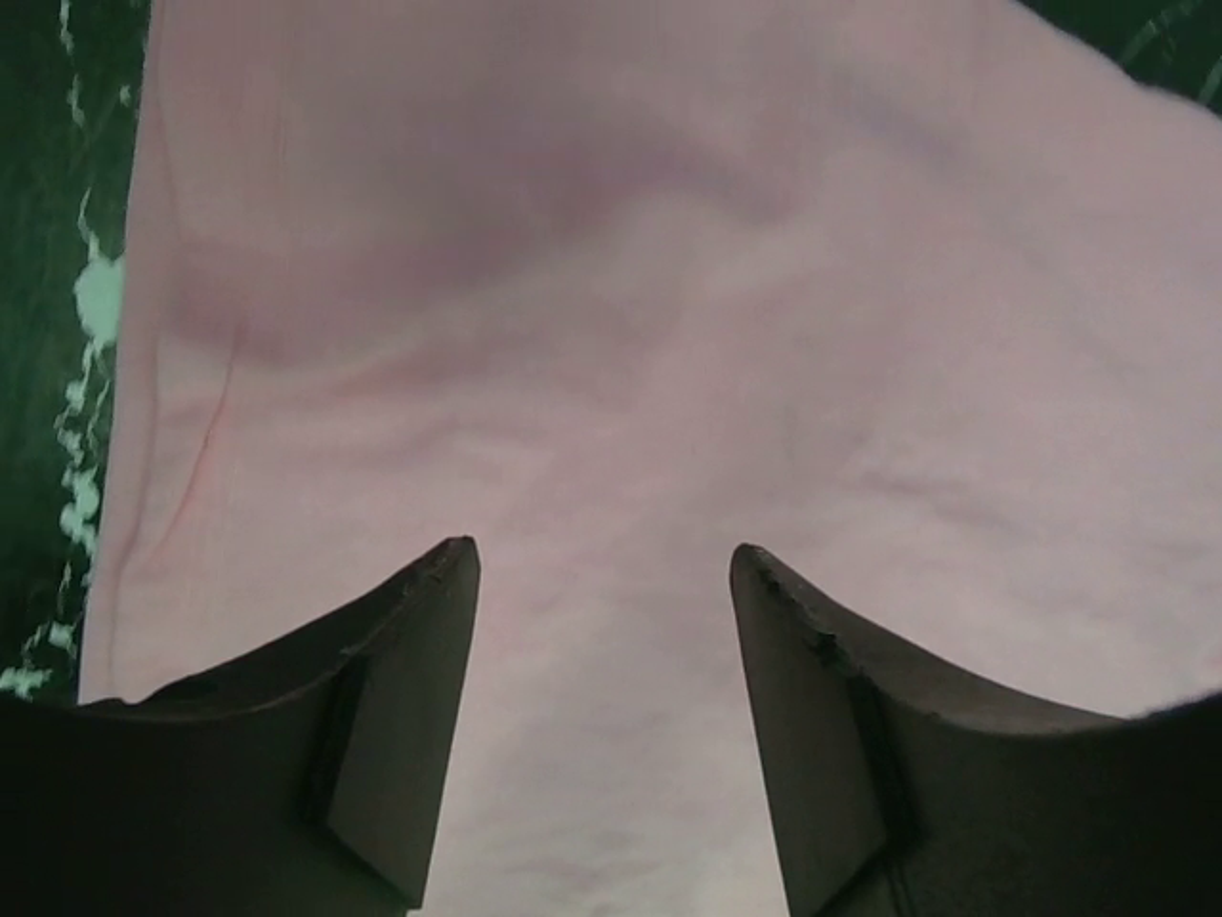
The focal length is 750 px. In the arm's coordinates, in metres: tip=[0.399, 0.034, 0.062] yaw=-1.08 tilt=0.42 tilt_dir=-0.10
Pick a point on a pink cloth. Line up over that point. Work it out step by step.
Pink cloth: pixel (617, 291)
Spot straight below the gripper: (556, 438)
Gap right in the picture ~ 0.016 m
Gap up in the picture ~ 0.038 m
Picture right, in the arm's axes = (cos(yaw), sin(yaw)) = (cos(-1.08), sin(-1.08)) = (0.471, -0.882)
Picture up, in the arm's axes = (-sin(yaw), cos(yaw)) = (0.882, 0.471)
Move = gap right * picture right + gap up * picture up = 0.016 * (0.471, -0.882) + 0.038 * (0.882, 0.471) = (0.041, 0.004) m
Target = tip + move = (0.399, 0.034) + (0.041, 0.004) = (0.440, 0.038) m
Length of the move = sqrt(0.041**2 + 0.004**2) = 0.041 m
Already lined up (within 0.02 m)? 0.041 >= 0.02, so no
